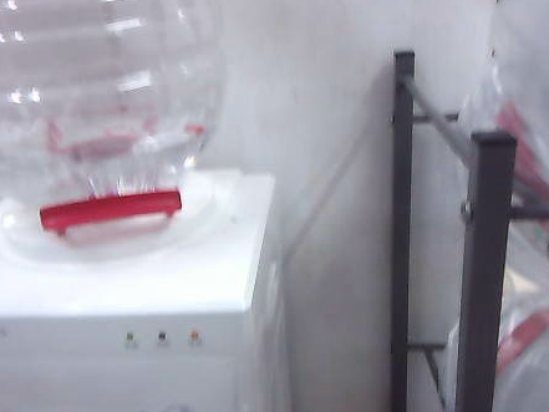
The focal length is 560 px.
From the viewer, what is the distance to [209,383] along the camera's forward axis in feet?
1.398

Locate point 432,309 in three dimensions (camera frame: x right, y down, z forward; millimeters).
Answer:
(204, 133, 733)

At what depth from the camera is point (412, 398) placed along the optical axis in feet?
2.567

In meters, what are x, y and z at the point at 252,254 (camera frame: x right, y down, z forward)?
(-0.018, 0.040, 0.463)

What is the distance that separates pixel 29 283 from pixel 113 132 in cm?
14.1

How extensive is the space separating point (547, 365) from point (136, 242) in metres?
0.334

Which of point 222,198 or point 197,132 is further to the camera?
point 222,198

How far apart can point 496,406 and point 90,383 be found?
323mm

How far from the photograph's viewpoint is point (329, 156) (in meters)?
0.664

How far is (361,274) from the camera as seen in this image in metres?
0.723

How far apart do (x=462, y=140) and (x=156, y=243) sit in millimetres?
255

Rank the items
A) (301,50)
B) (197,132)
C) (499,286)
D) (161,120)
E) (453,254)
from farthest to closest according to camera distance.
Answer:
(453,254) → (301,50) → (197,132) → (161,120) → (499,286)

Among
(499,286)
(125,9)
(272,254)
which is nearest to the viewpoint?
(499,286)

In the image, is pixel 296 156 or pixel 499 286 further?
pixel 296 156

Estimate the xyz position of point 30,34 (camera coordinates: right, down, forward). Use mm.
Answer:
(-160, -112, 370)

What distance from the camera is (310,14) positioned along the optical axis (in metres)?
0.606

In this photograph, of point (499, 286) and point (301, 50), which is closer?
point (499, 286)

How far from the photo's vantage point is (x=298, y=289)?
0.739 meters

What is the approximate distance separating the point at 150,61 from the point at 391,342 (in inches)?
19.83

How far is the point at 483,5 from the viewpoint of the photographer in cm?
59.0

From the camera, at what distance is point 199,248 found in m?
0.477

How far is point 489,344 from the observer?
0.346m

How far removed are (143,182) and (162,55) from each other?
102 millimetres
